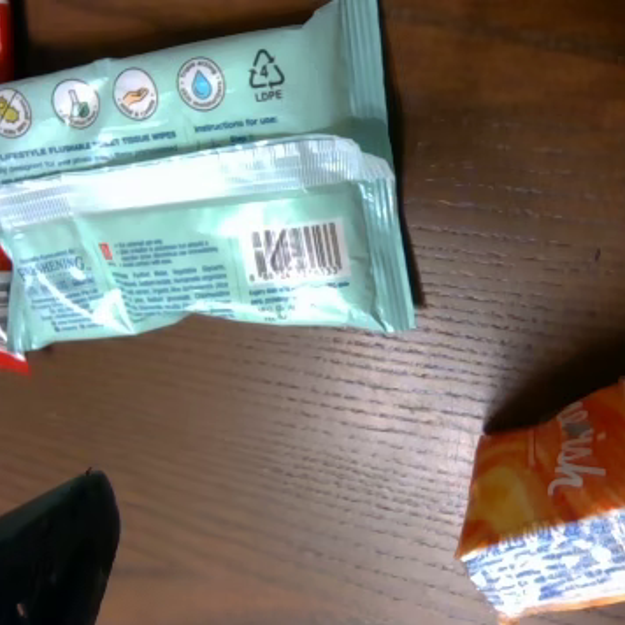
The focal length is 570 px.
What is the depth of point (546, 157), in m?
0.145
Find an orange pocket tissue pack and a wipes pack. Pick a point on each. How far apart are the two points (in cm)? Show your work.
Orange pocket tissue pack: pixel (571, 546), depth ≈ 11.9 cm
Wipes pack: pixel (246, 230), depth ≈ 15.3 cm
Gap across the image ≈ 10.4 cm
Depth gap = 15.3 - 11.9 = 3.4 cm
Straight-line distance = sqrt(gap across the image^2 + depth gap^2) = sqrt(10.4^2 + 3.4^2) = 10.9 cm
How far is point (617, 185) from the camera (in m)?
0.142
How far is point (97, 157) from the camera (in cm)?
15.3
